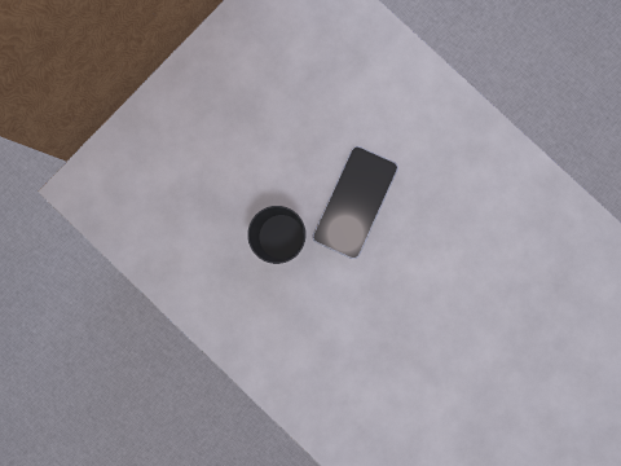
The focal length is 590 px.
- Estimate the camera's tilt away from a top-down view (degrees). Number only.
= 4
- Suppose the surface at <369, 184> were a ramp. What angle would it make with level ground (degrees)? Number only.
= 0
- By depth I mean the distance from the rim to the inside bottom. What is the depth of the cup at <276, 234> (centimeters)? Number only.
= 6.5
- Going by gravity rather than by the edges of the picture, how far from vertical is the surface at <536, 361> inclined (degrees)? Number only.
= 90
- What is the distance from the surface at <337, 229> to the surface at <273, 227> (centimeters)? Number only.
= 9.0
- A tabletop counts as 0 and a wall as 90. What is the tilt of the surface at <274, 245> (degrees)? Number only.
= 0
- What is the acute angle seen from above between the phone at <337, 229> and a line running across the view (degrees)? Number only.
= 66
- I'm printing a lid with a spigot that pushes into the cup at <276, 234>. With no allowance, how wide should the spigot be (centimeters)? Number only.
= 7.2
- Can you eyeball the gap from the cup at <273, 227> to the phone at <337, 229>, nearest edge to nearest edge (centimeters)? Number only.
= 1.0
